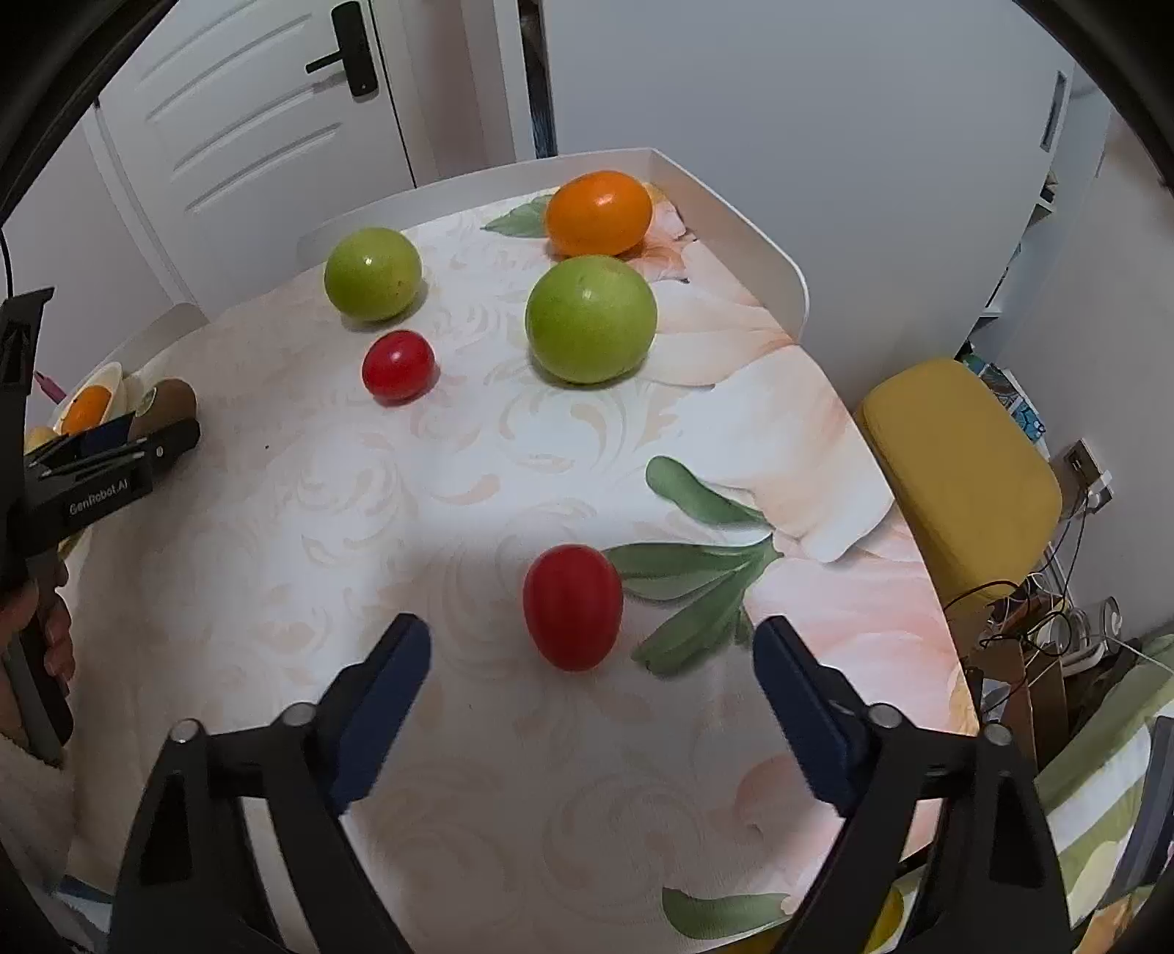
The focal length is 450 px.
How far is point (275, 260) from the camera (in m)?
0.87
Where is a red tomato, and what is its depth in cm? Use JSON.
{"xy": [572, 594], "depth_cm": 11.3}
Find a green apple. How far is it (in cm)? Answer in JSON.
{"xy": [593, 310], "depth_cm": 14.8}
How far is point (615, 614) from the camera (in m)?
0.12
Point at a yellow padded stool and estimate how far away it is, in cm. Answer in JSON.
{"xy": [976, 494], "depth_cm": 48.3}
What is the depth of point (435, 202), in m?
0.25
